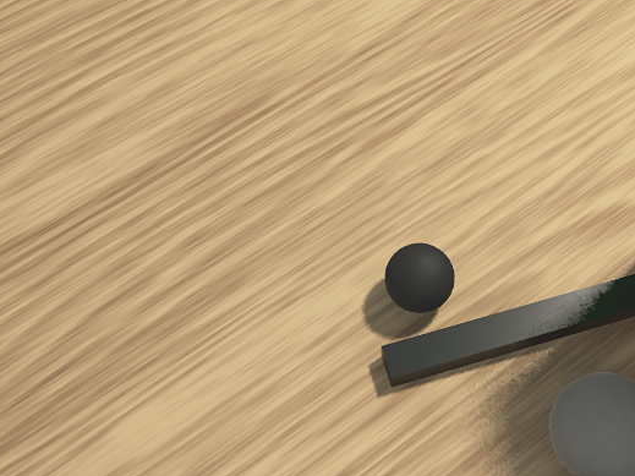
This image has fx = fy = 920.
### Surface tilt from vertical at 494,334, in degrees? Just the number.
90

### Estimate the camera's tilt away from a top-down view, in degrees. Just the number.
30

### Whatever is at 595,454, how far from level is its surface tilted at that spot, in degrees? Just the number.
51

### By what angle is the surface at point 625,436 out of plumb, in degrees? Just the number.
65

